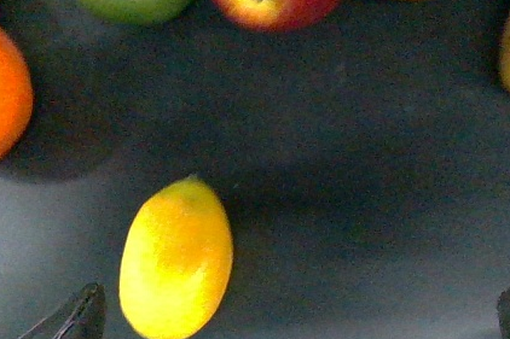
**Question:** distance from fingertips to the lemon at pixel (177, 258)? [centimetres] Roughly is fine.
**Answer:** 13

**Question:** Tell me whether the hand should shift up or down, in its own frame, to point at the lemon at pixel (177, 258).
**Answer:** down

